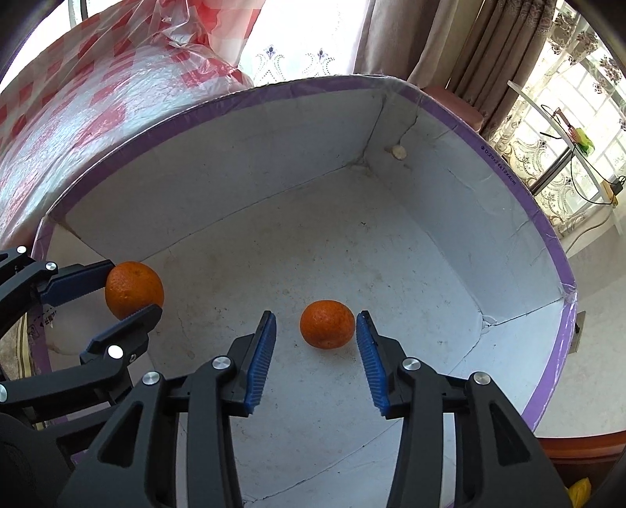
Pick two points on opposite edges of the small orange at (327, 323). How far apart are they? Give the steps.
Real size ≈ 3.4 cm
Edge pixels: (327, 300), (327, 349)
Size in pixels = 349 − 300 = 49 px
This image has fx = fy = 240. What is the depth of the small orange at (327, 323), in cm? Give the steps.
Depth = focal length × real size ÷ size in pixels = 240 × 3.4 ÷ 49 = 16.7 cm
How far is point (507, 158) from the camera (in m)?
1.099
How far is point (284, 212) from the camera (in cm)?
22.5
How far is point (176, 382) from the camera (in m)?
0.067
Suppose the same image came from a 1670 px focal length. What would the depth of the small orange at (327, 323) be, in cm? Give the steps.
Depth = focal length × real size ÷ size in pixels = 1670 × 3.4 ÷ 49 = 115.9 cm
